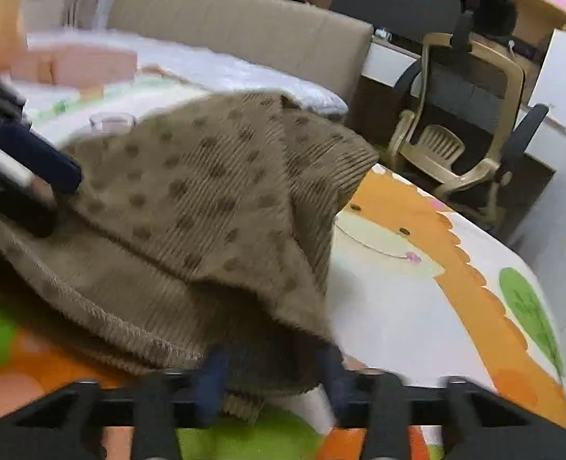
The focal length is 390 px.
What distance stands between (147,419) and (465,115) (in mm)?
1641

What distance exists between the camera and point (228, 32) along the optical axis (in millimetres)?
1650

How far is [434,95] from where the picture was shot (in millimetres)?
1420

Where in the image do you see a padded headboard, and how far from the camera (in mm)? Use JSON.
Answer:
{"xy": [245, 26], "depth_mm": 1615}

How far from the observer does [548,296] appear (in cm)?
96.5

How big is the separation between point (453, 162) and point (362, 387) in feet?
4.388

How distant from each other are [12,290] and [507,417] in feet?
0.784

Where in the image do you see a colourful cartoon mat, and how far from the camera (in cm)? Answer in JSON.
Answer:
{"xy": [412, 286], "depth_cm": 31.7}

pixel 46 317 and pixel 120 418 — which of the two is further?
pixel 46 317

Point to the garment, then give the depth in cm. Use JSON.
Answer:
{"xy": [188, 203], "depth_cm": 19.3}

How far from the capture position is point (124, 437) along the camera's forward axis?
0.129 meters

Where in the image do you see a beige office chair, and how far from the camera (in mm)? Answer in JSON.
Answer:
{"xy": [458, 130], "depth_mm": 1348}

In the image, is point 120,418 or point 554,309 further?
point 554,309

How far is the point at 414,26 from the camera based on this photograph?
166.4 centimetres

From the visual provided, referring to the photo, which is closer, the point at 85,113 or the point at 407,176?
the point at 85,113

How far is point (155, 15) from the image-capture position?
1778mm

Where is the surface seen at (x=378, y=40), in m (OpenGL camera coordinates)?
(0.422, 0.839, -1.522)

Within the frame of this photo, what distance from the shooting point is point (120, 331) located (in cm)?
15.3

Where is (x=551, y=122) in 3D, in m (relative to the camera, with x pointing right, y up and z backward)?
(1.125, 0.475, -1.295)

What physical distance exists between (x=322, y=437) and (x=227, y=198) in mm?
128

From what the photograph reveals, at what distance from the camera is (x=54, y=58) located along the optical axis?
0.578 m
